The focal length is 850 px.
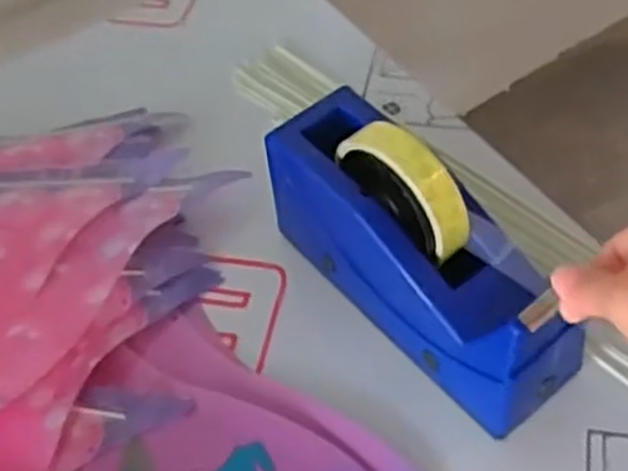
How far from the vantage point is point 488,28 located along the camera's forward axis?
4.368 ft

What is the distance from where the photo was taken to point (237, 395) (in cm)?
50.6

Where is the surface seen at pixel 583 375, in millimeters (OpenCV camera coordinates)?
(155, 80, 483)

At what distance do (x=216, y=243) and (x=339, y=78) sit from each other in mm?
177

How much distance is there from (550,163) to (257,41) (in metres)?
0.694

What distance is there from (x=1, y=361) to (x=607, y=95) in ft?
3.470

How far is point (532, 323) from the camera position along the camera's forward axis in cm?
40.4

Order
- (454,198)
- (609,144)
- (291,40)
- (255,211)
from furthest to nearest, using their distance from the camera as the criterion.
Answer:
(609,144), (291,40), (255,211), (454,198)

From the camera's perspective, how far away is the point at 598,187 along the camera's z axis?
123.5 centimetres

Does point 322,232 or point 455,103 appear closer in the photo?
point 322,232

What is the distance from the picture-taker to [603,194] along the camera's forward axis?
1232 millimetres

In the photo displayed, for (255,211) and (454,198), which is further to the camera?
(255,211)

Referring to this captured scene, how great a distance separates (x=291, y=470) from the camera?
475 millimetres

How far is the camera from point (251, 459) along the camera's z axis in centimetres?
48.3

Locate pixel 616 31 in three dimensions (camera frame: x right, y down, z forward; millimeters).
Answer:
(485, -327, 1346)

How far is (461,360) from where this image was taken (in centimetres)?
44.2

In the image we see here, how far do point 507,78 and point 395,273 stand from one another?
983 millimetres

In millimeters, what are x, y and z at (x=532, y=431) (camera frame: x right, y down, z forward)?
(122, 110, 472)

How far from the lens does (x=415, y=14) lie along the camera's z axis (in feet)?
4.325

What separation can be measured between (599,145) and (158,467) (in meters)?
0.964

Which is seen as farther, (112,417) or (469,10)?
(469,10)

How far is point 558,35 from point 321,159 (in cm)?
98.8

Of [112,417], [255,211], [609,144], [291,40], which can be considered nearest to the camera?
[112,417]
